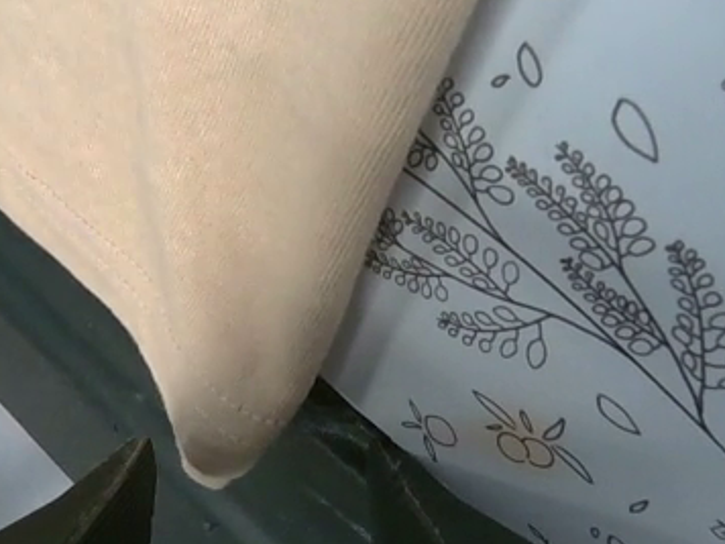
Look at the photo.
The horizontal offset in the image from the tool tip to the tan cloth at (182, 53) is 1.0 centimetres to the left.
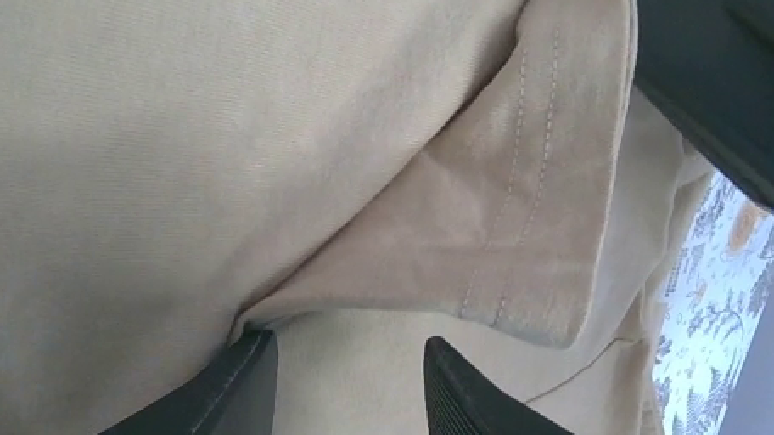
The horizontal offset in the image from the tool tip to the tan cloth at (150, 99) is 3.4 centimetres to the left.
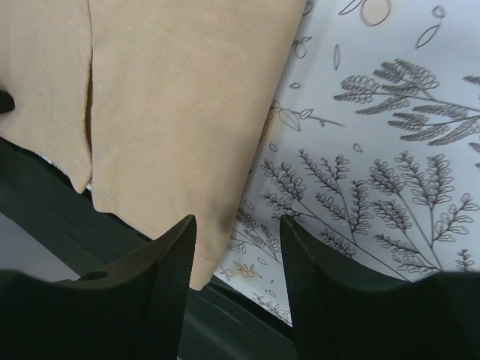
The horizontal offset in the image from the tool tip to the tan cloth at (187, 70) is 2.3 centimetres to the left.
